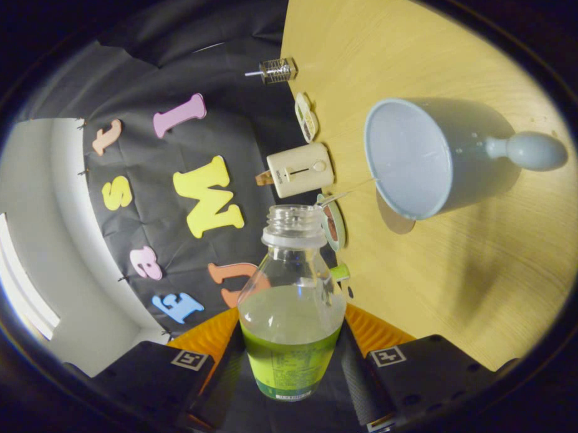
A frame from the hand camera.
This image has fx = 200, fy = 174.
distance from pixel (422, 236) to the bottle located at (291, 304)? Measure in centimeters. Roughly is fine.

25 centimeters

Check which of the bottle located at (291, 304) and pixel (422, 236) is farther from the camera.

pixel (422, 236)

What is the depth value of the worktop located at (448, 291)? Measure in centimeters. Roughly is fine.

18 centimeters

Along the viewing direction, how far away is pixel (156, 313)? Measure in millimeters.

1057 millimeters

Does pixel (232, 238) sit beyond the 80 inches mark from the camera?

no

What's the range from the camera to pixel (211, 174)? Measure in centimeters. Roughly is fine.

79 centimeters

